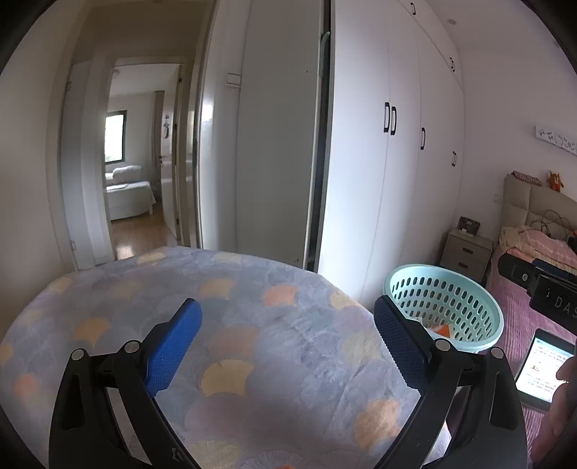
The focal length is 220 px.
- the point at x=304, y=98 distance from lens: 21.9 inches.
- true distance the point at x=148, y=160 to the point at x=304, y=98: 185.9 inches.
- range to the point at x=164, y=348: 2.7 inches.
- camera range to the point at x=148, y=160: 153.4 inches.
